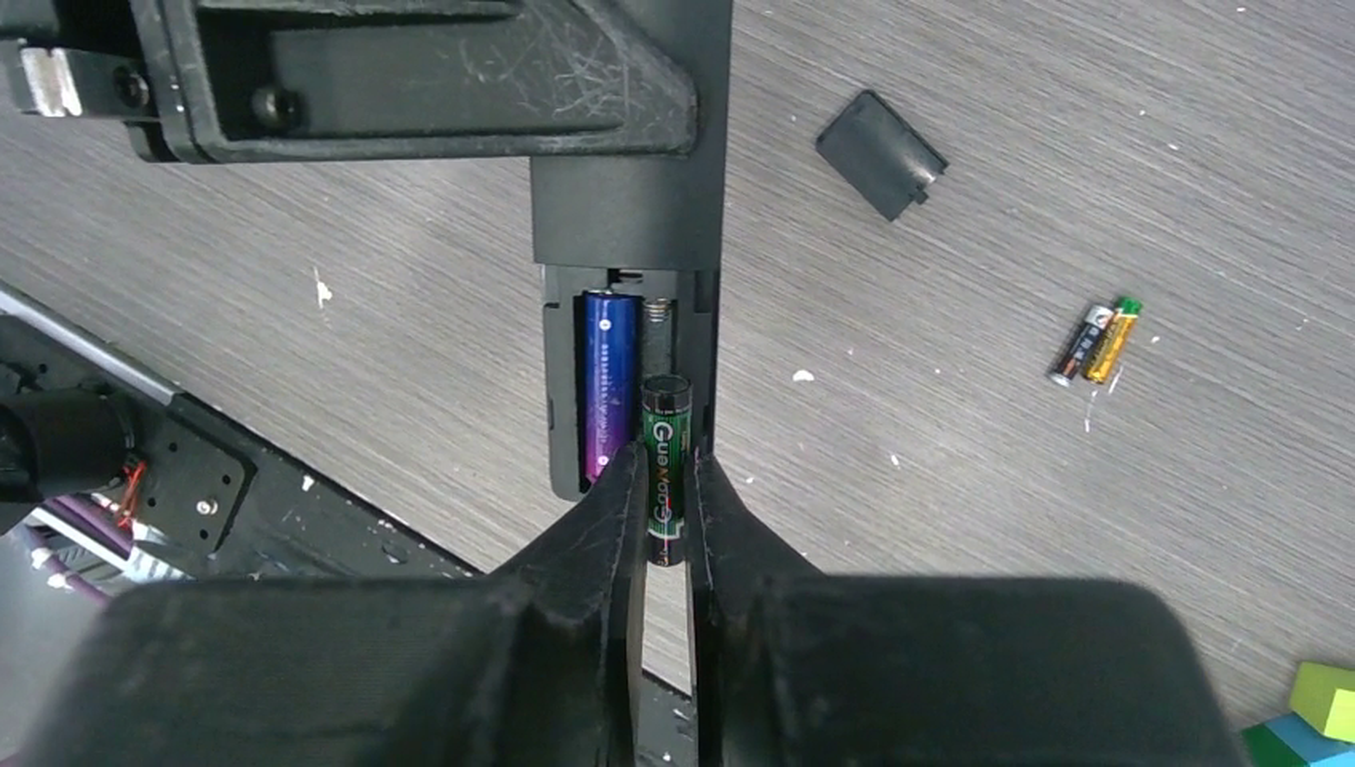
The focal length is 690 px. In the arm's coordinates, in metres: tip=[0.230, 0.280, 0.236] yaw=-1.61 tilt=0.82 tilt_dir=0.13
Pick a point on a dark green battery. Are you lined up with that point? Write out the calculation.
Dark green battery: pixel (665, 390)
Spot straight below the gripper: (748, 388)
Error right in the picture ≈ 0.002 m
Error up in the picture ≈ 0.017 m
Picture right, in the arm's axes = (cos(yaw), sin(yaw)) = (cos(-1.61), sin(-1.61)) = (-0.039, -0.999)
Picture up, in the arm's axes = (-sin(yaw), cos(yaw)) = (0.999, -0.039)
Move = error right · picture right + error up · picture up = 0.002 · (-0.039, -0.999) + 0.017 · (0.999, -0.039) = (0.017, -0.003) m
Goal = tip + move = (0.230, 0.280) + (0.017, -0.003) = (0.247, 0.277) m
Distance to move = √(0.017² + (-0.003)²) = 0.017 m
Lined up (within 0.02 m)? 0.017 < 0.02, so yes
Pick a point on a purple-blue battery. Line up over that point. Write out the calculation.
Purple-blue battery: pixel (609, 310)
Spot straight below the gripper: (748, 388)
Error right in the picture ≈ -0.010 m
Error up in the picture ≈ 0.033 m
Picture right, in the arm's axes = (cos(yaw), sin(yaw)) = (cos(-1.61), sin(-1.61)) = (-0.039, -0.999)
Picture up, in the arm's axes = (-sin(yaw), cos(yaw)) = (0.999, -0.039)
Move = error right · picture right + error up · picture up = -0.010 · (-0.039, -0.999) + 0.033 · (0.999, -0.039) = (0.033, 0.009) m
Goal = tip + move = (0.230, 0.280) + (0.033, 0.009) = (0.263, 0.289) m
Distance to move = √(0.033² + 0.009²) = 0.034 m
Lined up to begin with (within 0.02 m)? 0.034 ≥ 0.02, so no
